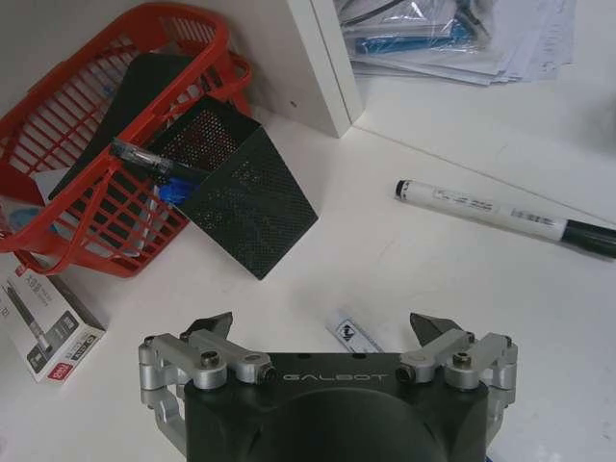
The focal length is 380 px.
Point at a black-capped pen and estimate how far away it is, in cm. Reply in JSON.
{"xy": [500, 219], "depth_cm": 23.5}
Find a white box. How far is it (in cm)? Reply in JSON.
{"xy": [43, 322], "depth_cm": 30.9}
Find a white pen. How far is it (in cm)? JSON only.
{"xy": [353, 334], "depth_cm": 23.2}
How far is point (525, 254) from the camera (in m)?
0.230
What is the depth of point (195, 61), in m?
0.260
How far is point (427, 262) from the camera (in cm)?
24.8
